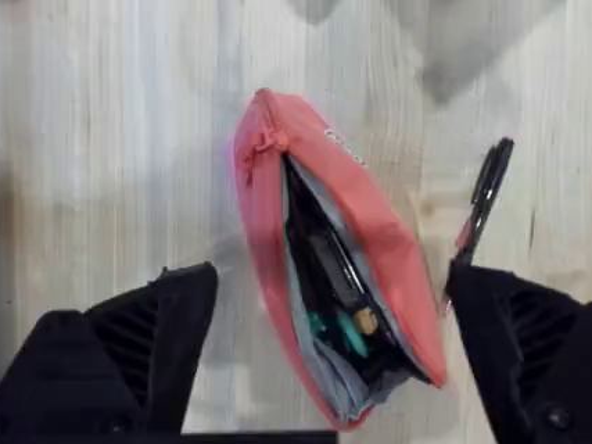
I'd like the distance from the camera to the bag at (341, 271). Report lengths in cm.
36.3 cm
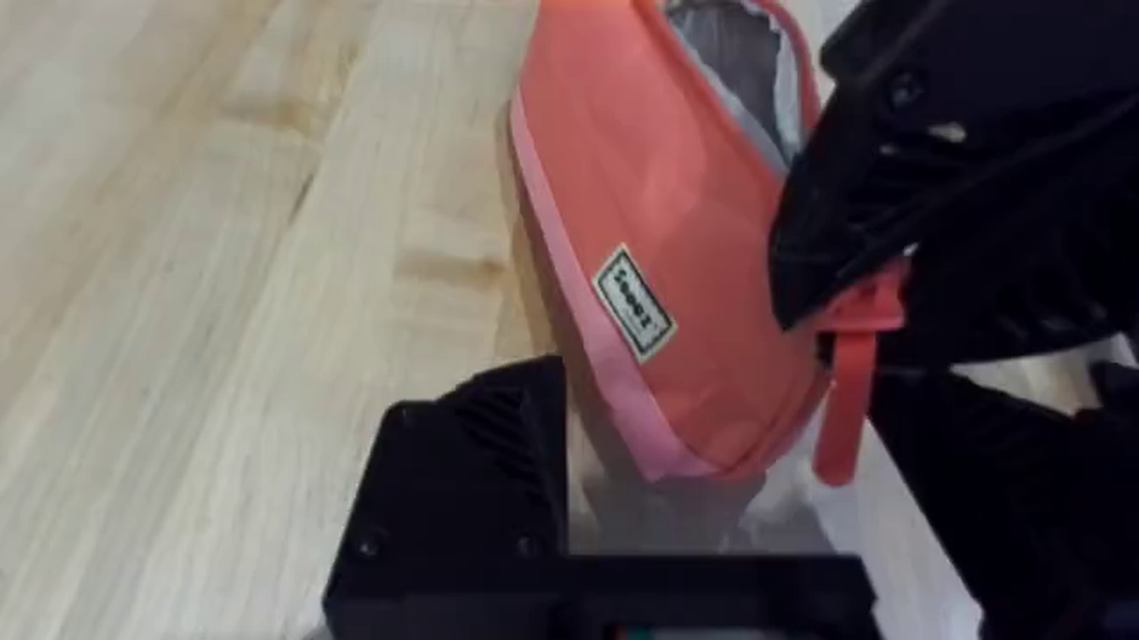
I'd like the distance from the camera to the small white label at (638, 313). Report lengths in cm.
23.1 cm
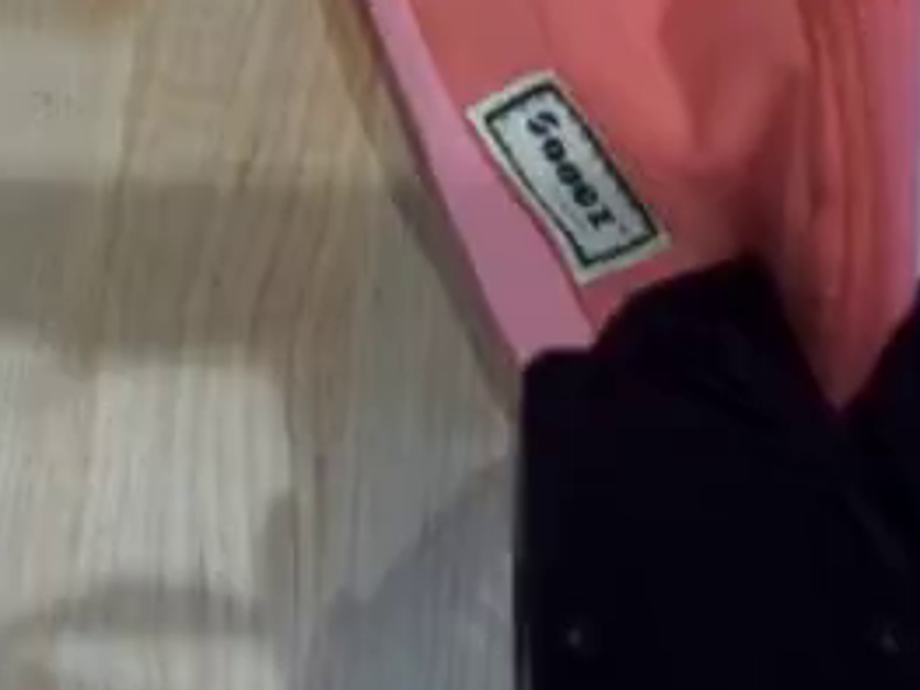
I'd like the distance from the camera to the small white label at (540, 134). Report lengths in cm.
20.6 cm
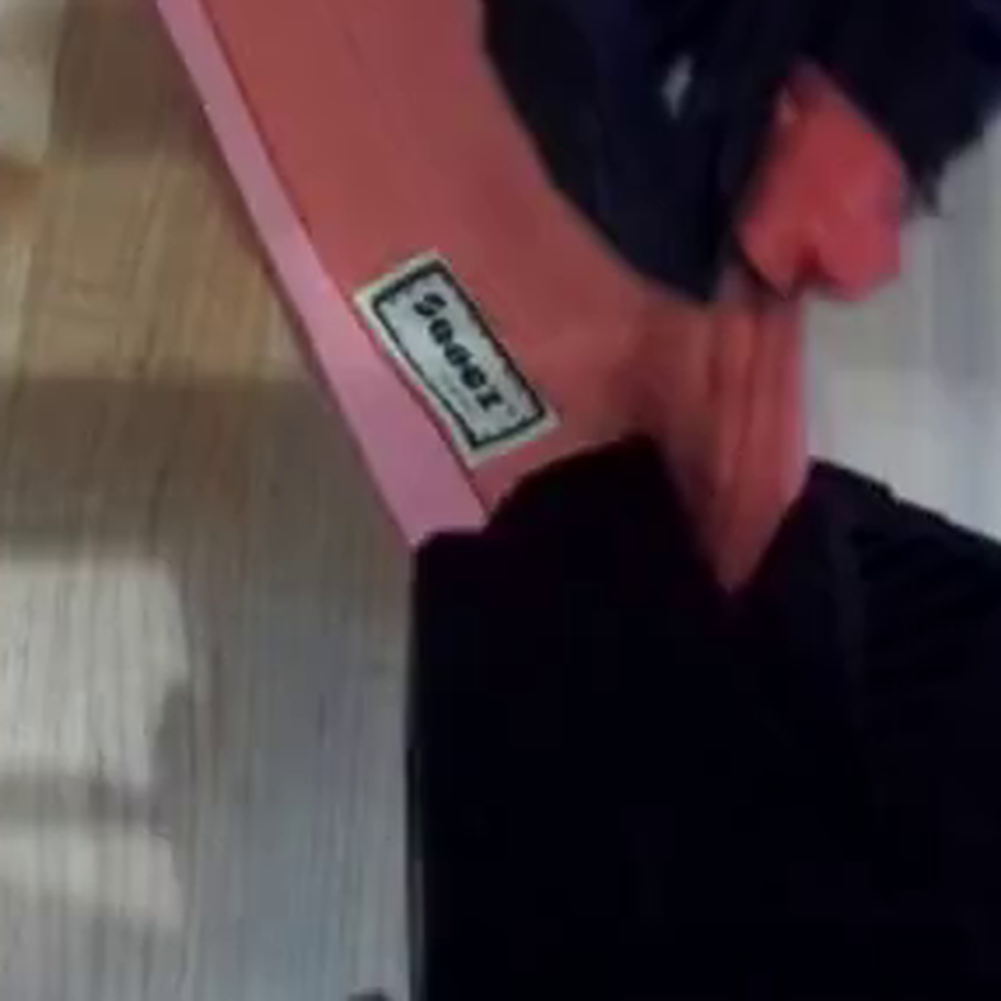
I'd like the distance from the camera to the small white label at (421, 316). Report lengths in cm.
20.0 cm
